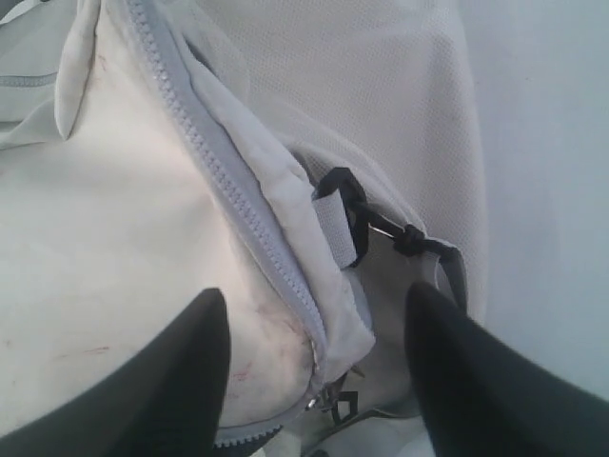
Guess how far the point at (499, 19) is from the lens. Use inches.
approx. 10.6 in
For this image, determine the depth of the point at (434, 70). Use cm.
approx. 28.0 cm
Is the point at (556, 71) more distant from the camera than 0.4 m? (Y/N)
N
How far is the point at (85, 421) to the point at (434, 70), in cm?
approx. 26.3 cm
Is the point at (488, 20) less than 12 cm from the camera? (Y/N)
N
